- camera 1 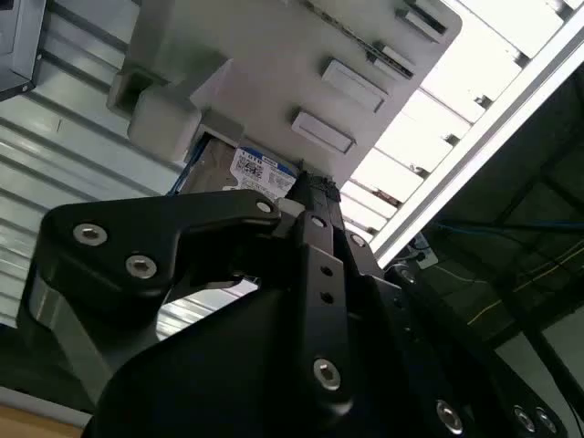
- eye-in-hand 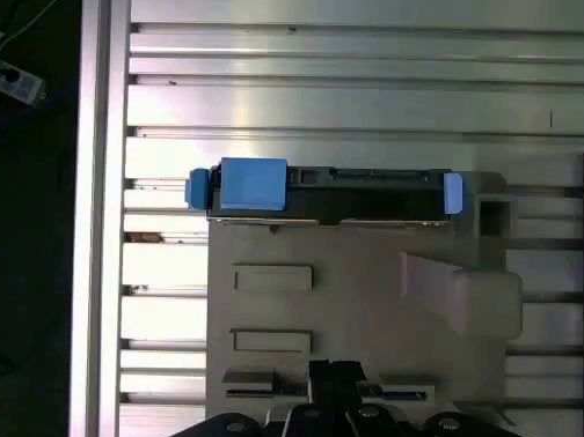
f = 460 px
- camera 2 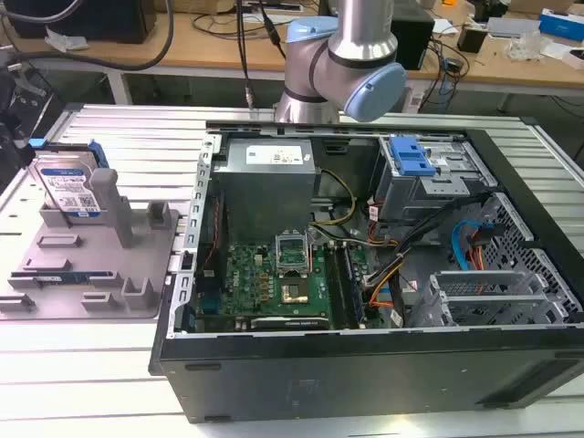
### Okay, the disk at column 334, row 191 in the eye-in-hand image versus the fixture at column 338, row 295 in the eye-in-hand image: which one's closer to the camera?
The disk.

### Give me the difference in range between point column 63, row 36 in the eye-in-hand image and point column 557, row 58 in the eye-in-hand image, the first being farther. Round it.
84 cm.

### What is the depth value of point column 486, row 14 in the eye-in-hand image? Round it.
34 cm.

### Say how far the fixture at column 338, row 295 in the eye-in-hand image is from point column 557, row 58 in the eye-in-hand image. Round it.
25 cm.

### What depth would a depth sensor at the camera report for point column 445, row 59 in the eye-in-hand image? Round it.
34 cm.

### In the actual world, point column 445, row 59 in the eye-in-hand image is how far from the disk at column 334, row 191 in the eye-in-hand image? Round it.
21 cm.

